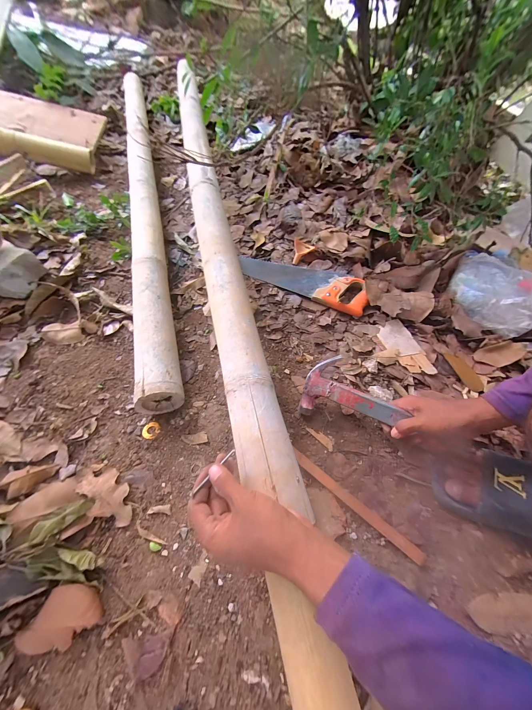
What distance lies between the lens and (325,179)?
751 millimetres

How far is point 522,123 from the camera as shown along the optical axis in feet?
2.023

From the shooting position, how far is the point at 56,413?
1.523 feet

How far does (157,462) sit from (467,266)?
82.1 cm

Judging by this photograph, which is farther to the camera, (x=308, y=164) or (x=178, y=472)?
(x=308, y=164)

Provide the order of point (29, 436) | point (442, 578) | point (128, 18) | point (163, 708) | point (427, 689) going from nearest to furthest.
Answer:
point (427, 689), point (163, 708), point (442, 578), point (29, 436), point (128, 18)

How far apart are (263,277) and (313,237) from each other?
0.190 m

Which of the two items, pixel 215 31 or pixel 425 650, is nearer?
pixel 425 650

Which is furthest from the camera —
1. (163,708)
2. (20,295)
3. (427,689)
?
(20,295)

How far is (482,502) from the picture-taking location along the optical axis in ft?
1.270

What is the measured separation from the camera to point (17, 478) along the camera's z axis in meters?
0.398

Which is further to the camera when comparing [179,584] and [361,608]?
[179,584]

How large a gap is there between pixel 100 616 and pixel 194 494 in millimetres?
234

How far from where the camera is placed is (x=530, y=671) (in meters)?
0.172

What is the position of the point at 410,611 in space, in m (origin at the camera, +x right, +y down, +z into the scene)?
(0.115, 0.203, 0.196)

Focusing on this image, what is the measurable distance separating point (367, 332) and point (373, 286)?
0.401ft

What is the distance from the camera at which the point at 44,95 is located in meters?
0.911

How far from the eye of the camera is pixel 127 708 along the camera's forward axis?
0.959 ft

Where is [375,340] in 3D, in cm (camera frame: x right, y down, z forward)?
(25.1, -3.3, 56.7)

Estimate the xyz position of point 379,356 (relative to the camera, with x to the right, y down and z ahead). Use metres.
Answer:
(0.246, 0.002, 0.537)

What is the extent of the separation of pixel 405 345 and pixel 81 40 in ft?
6.758

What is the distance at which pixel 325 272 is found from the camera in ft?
2.109

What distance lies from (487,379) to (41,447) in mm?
865
